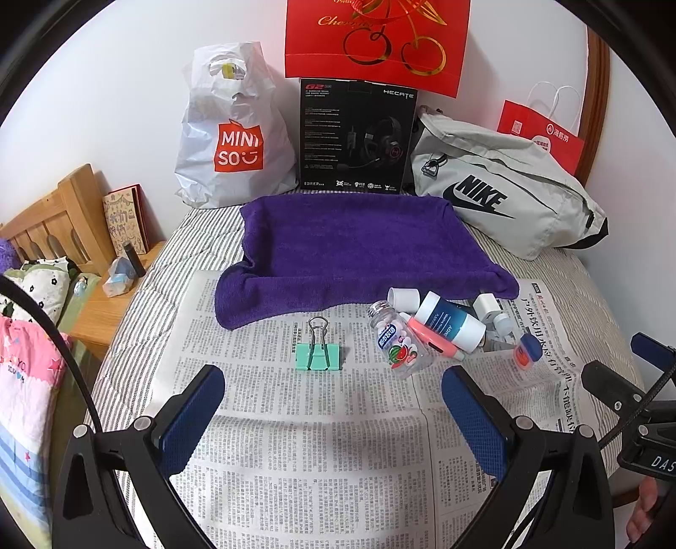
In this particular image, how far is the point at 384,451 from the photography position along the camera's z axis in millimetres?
181

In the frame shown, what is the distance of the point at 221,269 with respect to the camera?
13.38 inches

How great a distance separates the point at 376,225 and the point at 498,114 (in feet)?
1.46

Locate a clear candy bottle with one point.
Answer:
(399, 342)

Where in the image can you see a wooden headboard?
(63,210)

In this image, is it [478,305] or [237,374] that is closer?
[237,374]

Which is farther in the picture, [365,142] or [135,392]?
[365,142]

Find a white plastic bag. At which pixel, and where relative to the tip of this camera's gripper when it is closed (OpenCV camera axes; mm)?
(232, 131), offset (-162, -295, 203)

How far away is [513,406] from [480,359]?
2.76 inches

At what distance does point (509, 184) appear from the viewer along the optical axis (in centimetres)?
34.7

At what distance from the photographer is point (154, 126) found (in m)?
0.43

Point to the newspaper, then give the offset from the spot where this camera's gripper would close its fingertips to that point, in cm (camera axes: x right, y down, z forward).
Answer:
[304,443], offset (-2.3, 8.5, 5.2)

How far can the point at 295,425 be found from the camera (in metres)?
0.20

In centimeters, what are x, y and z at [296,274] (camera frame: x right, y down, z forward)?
(-4.7, -2.5, 32.9)

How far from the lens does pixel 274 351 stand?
258 mm

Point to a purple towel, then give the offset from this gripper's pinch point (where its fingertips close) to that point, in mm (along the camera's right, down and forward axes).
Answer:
[355,249], offset (30, -97, 237)

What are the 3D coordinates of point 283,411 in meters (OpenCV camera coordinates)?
(-0.044, 0.105, 0.210)

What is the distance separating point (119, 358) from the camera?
22.9 cm

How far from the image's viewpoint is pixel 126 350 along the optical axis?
23.9 cm

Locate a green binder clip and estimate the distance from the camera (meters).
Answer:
(317, 354), 0.242 meters

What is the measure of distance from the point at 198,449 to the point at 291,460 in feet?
0.28

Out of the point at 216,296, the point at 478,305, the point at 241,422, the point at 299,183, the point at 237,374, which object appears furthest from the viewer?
the point at 299,183

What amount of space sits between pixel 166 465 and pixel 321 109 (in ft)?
1.63
